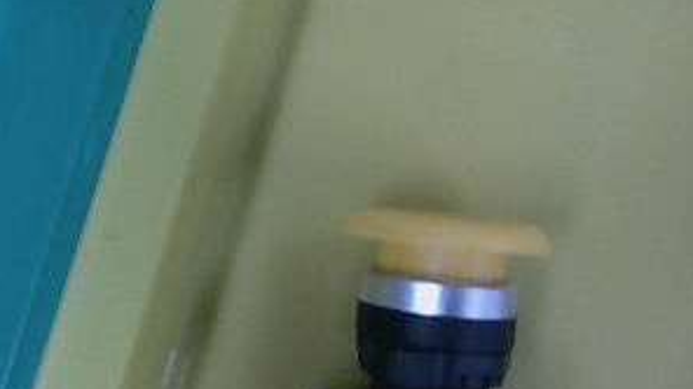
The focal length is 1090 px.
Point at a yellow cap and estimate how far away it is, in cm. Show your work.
Location: (420, 244)
Endpoints: (440, 279), (448, 214)
Span in pixels = sqrt((448 - 440)**2 + (279 - 214)**2) = 65 px
True span ~ 1.2 cm
Distance = focal length * true span / span in pixels = 1090 * 1.2 / 65 = 20.1 cm
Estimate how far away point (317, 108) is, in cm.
21.9
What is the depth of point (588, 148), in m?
0.225
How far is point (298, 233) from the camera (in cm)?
21.7
